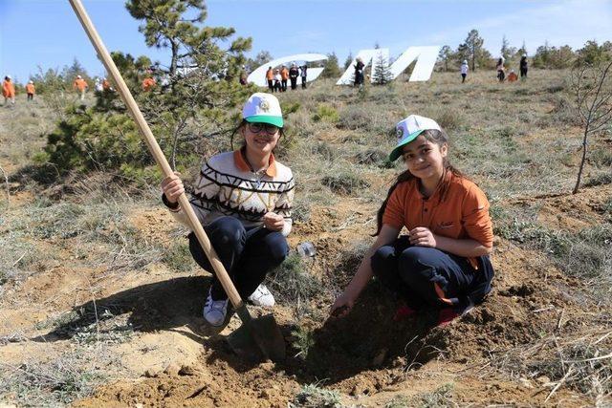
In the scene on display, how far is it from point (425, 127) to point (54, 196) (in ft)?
18.3

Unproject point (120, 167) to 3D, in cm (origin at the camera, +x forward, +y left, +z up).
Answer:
(641, 232, 45)

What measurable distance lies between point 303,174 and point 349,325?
136 inches

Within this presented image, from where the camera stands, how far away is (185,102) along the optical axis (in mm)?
6348

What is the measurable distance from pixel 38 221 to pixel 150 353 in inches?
118

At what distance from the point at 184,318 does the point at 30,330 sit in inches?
34.2

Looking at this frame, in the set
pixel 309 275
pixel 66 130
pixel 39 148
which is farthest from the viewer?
pixel 39 148

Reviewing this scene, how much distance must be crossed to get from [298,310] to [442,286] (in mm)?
1055

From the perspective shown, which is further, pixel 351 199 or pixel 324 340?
pixel 351 199

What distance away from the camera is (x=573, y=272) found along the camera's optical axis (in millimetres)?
3264

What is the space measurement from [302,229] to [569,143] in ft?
18.2

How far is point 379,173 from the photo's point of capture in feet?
21.8

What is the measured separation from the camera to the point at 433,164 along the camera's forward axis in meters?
2.50

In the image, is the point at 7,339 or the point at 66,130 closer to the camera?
the point at 7,339

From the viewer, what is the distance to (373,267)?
8.95ft

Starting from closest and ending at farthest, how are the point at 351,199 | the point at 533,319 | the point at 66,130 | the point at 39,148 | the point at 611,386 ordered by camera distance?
the point at 611,386
the point at 533,319
the point at 351,199
the point at 66,130
the point at 39,148

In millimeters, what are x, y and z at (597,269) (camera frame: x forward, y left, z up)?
(3209, -1815, -411)

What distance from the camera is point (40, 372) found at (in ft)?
7.74

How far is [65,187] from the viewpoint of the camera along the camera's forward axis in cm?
667

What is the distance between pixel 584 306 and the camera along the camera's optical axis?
274 centimetres

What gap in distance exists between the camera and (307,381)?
2660 mm

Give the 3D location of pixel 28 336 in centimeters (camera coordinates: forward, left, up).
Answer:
(287, 155, -74)

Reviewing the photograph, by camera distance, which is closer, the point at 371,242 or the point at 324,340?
the point at 324,340
